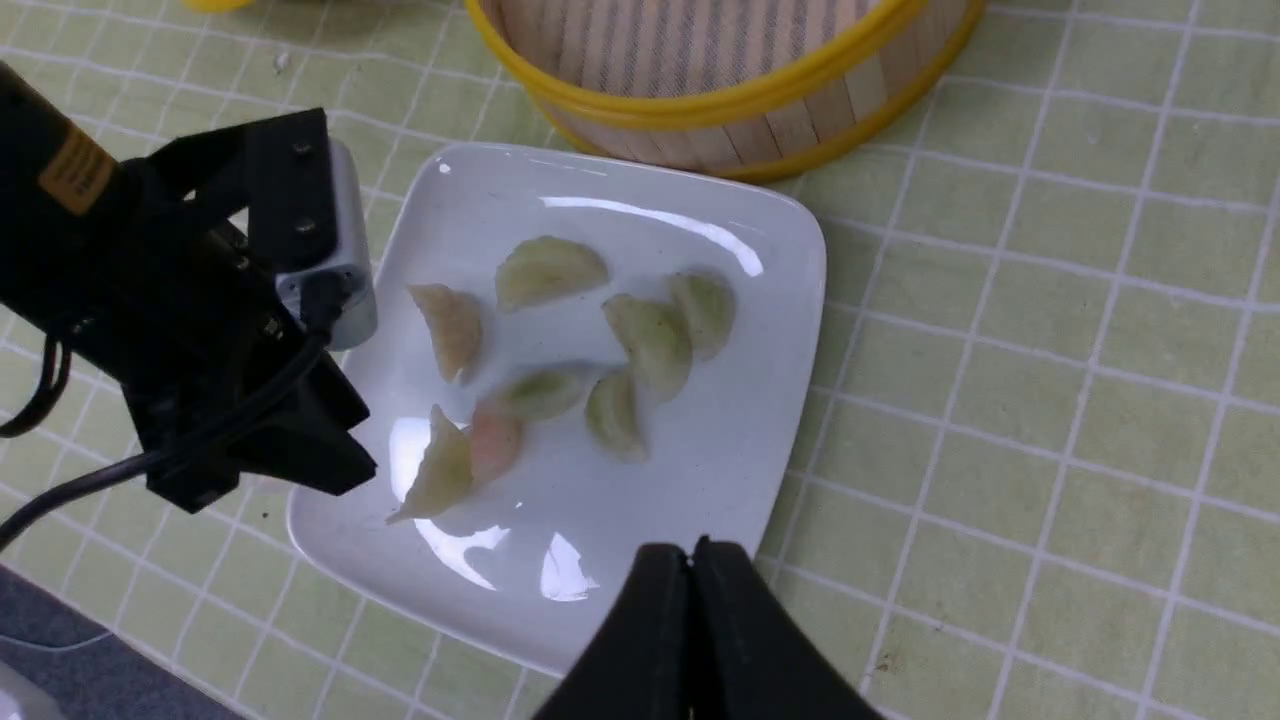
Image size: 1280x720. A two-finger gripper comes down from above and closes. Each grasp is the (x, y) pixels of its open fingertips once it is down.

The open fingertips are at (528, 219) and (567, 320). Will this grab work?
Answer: Yes

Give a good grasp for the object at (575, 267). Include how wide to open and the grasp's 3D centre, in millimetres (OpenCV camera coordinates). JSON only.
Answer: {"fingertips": [[533, 226], [551, 314]], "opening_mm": 50, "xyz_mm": [-59, -54, 458]}

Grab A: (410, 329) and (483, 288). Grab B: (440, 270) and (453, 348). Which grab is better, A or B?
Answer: A

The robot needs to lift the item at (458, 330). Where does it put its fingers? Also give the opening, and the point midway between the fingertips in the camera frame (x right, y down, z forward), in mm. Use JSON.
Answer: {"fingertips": [[426, 337], [479, 306]], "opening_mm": 33, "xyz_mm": [-106, -28, 465]}

